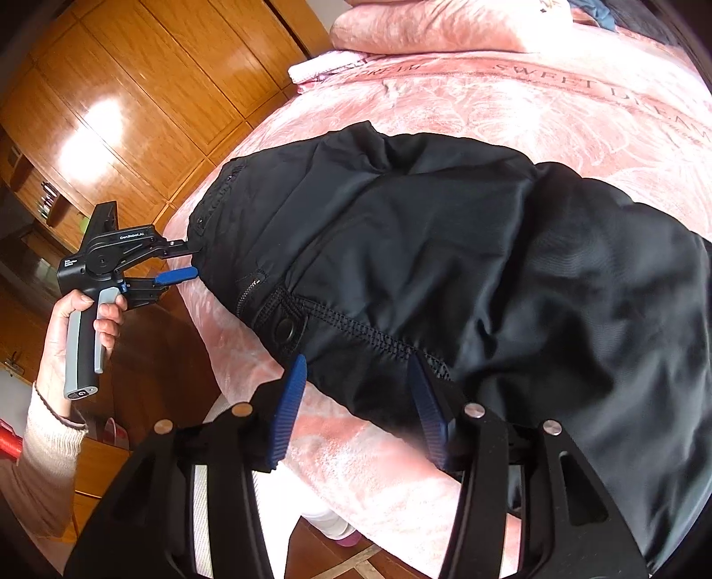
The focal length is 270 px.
Estimate depth: the bed near (511,102). Roughly is fine. Answer: 10 inches
Which is farther away in this picture, the spot at pixel (456,174) or the spot at pixel (491,109)? Answer: the spot at pixel (491,109)
Q: distance between the bed near (511,102) and the spot at pixel (476,253)? Roughly is fine. Answer: 11 inches
Can you tell how far the spot at pixel (354,177) is from the camera? Roughly is fine. Answer: 9 inches
Which of the spot at pixel (305,286) and the spot at pixel (352,409) is at the greater distance from the camera? Answer: the spot at pixel (305,286)
